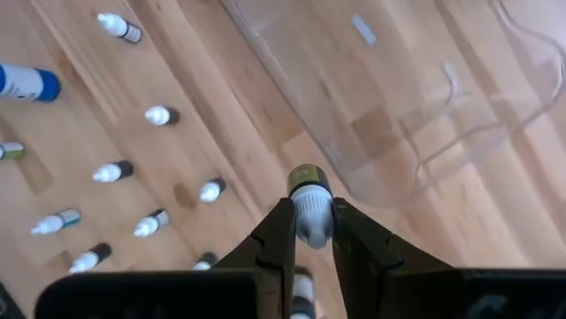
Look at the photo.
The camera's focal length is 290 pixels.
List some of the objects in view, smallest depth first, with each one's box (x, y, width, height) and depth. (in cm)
- blue and white bottle: [0, 63, 61, 39], 26.1 cm
- clear plastic bin: [223, 0, 341, 206], 29.7 cm

